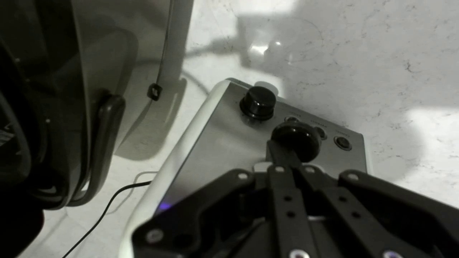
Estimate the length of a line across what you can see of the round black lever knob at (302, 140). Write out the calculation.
True size: about 3.0 cm
Edges: (280, 124), (319, 152)
Apparent size = sqrt((319 - 280)^2 + (152 - 124)^2) = 48 px
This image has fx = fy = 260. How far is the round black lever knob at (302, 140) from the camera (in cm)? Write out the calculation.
Distance = focal length * true size / apparent size = 260 * 3.0 / 48 = 16.2 cm
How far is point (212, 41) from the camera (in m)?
0.250
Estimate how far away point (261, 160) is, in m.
0.188
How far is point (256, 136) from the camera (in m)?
0.202
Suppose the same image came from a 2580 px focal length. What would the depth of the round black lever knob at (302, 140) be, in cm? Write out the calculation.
Distance = focal length * true size / apparent size = 2580 * 3.0 / 48 = 161.2 cm
